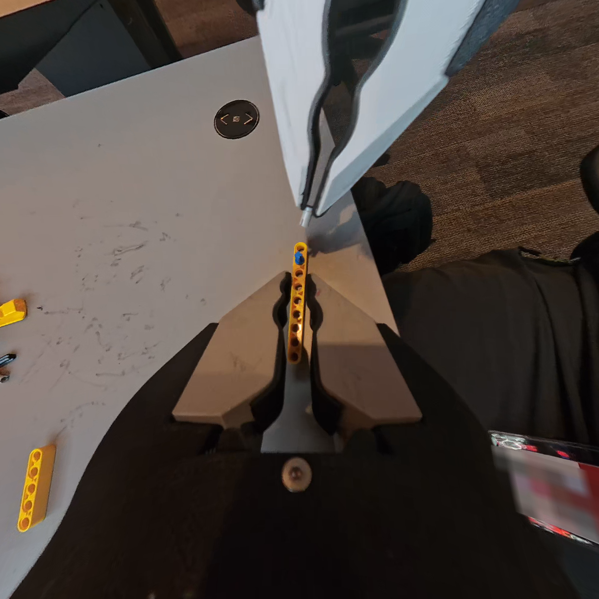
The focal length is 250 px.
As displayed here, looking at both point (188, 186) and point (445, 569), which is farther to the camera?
point (188, 186)

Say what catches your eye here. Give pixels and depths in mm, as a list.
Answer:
- round black control puck (236, 119): 190 mm
- tabletop (136, 201): 184 mm

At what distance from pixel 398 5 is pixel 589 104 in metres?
1.40

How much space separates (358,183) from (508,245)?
24.65 inches

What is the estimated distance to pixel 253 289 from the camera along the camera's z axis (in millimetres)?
159

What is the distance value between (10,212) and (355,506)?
296mm

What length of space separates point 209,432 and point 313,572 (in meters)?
0.03

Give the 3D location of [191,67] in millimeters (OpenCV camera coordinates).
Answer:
(-89, -191, 207)

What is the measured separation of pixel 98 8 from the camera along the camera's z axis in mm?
719

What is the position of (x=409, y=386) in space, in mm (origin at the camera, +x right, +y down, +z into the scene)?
(31, 25, 72)

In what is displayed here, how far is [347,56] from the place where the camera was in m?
0.82

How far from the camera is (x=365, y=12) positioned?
2.046 feet

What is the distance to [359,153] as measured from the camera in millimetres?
95

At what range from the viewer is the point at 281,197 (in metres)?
0.17

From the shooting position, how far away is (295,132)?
96 millimetres

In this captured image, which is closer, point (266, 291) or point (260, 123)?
point (266, 291)

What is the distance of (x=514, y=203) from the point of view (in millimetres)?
833

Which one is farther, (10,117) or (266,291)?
(10,117)
